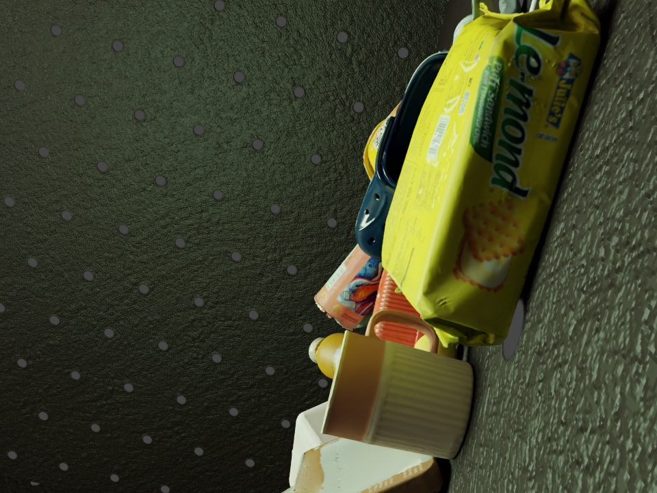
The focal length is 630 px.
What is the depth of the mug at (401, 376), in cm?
51.3
